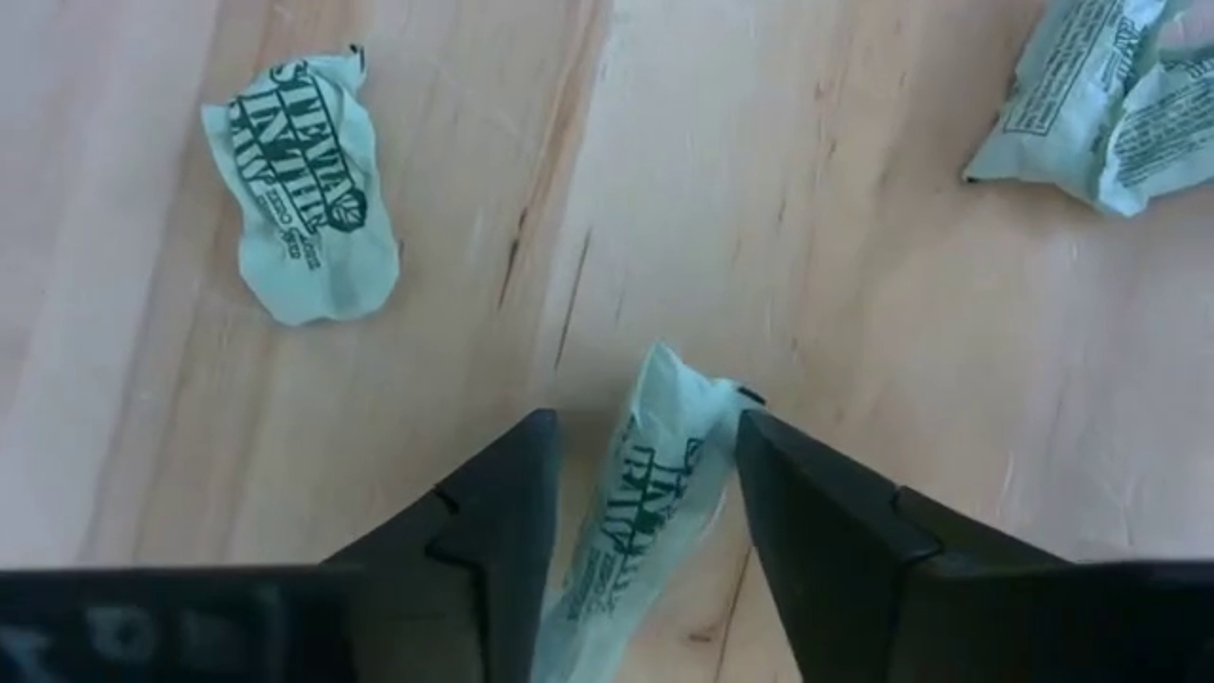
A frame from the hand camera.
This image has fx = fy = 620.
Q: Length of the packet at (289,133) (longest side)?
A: 4 centimeters.
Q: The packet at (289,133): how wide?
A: 2 centimeters.
